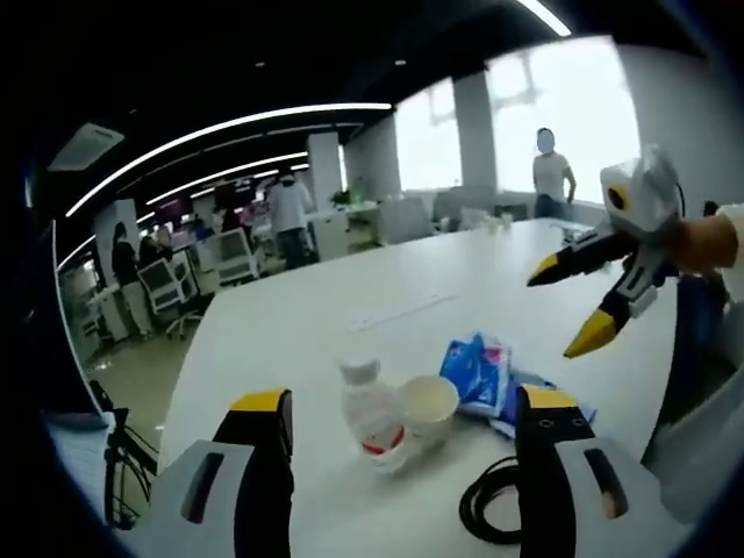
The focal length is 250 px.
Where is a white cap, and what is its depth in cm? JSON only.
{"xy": [357, 371], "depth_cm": 17.9}
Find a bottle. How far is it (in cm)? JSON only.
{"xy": [370, 403], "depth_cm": 18.9}
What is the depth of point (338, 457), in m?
0.262
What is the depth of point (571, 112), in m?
1.386
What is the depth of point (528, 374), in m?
0.343
